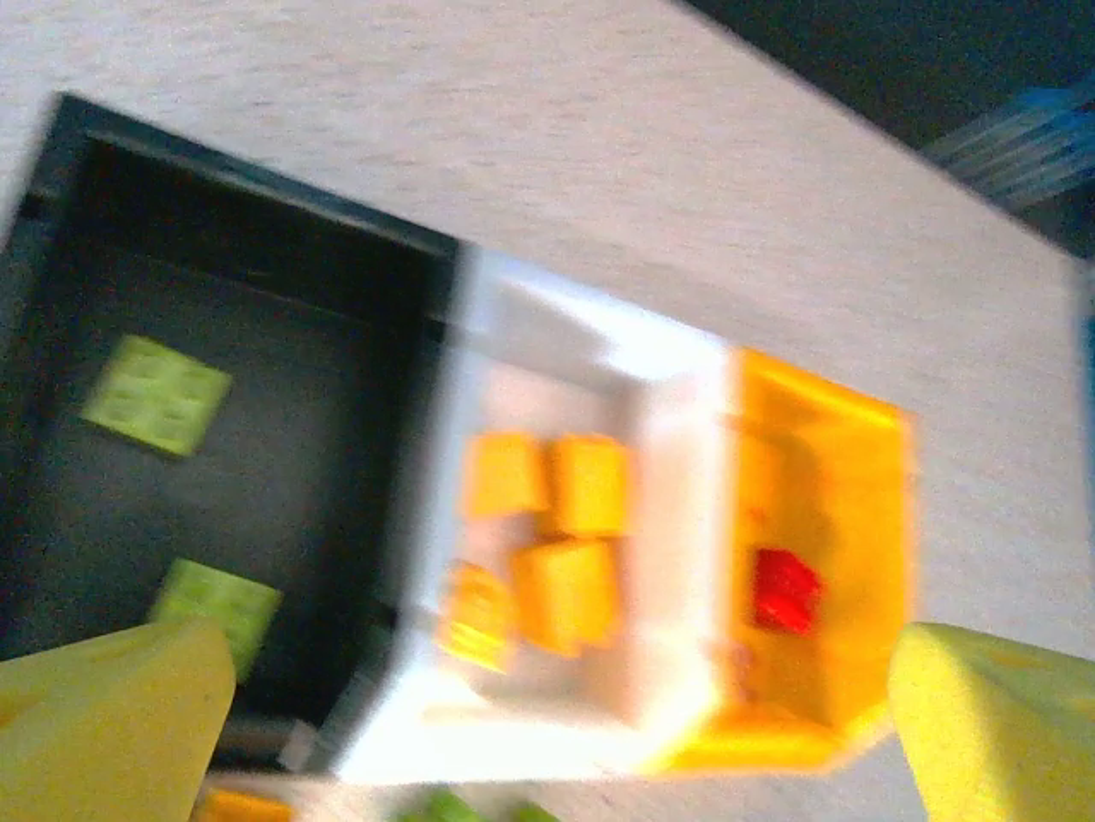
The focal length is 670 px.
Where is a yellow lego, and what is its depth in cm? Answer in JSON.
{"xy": [503, 475], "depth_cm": 26.6}
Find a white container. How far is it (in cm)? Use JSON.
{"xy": [550, 358], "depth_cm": 29.9}
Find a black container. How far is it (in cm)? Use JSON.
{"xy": [310, 295], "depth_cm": 26.0}
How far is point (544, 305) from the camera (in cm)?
24.3
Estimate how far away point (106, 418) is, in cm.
21.6
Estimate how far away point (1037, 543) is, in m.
0.525
